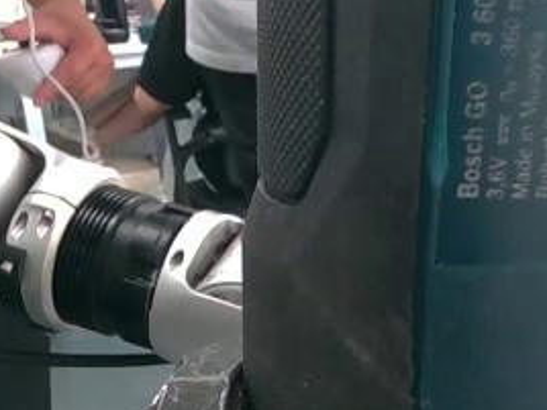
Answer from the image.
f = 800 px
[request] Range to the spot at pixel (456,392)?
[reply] about 0.063m
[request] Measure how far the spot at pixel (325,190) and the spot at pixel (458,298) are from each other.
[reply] about 0.014m
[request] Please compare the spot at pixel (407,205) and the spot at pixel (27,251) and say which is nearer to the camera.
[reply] the spot at pixel (407,205)
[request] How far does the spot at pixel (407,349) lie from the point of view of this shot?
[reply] about 0.063m
